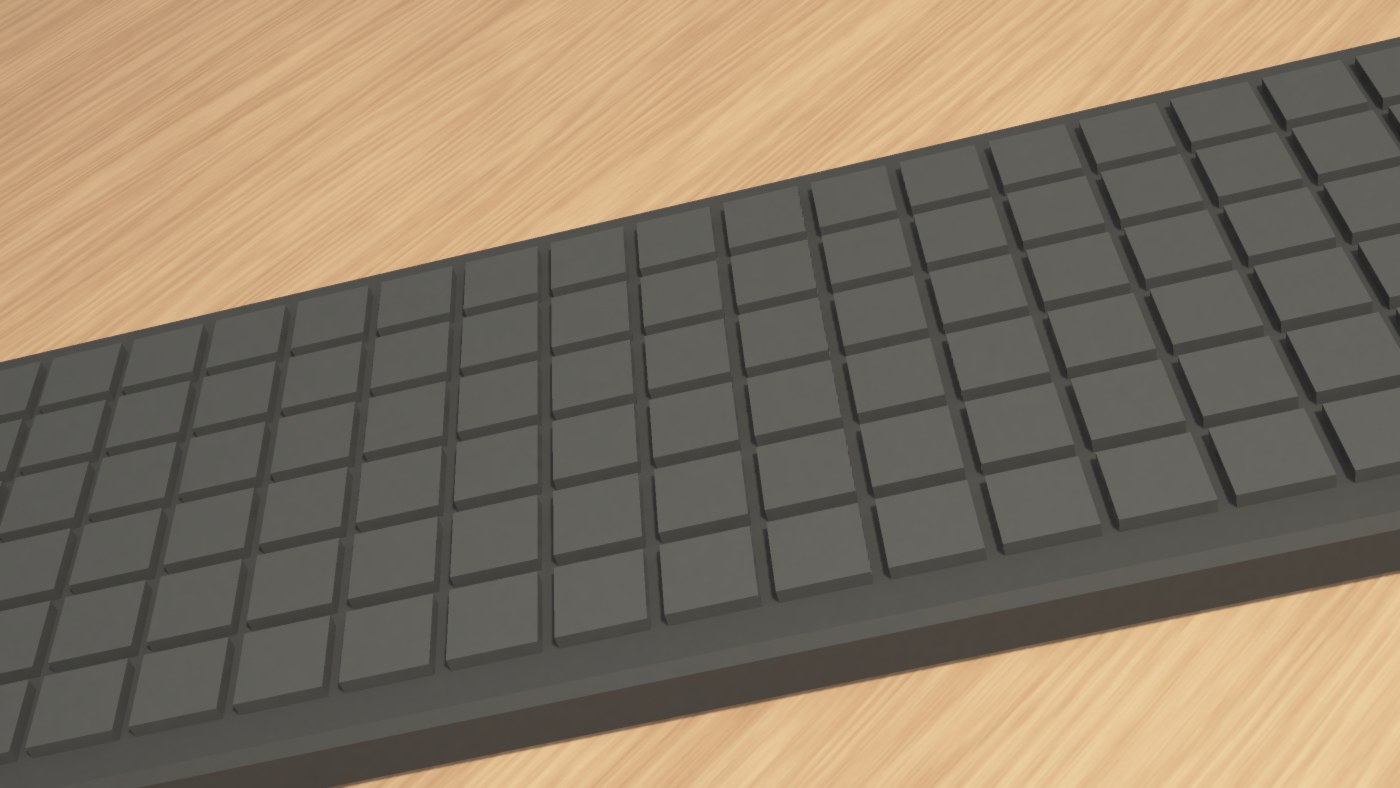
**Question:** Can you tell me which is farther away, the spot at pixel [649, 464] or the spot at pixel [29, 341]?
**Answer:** the spot at pixel [29, 341]

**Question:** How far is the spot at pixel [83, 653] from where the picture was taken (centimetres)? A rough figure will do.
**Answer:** 32 cm

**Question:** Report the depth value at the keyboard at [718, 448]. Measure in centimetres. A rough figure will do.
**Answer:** 32 cm

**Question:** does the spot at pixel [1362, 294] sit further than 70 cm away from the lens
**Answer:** nope

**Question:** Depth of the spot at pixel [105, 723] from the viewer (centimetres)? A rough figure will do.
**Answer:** 31 cm

